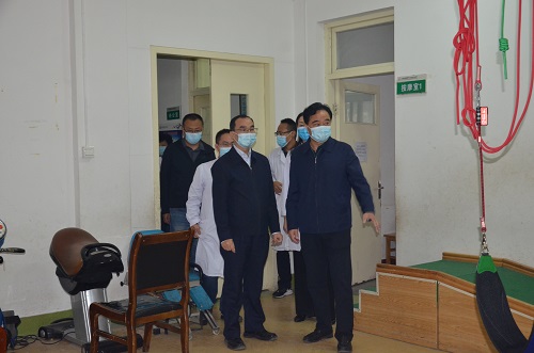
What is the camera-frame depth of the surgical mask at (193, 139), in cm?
575.0
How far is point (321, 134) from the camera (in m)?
4.757
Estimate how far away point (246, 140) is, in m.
4.807
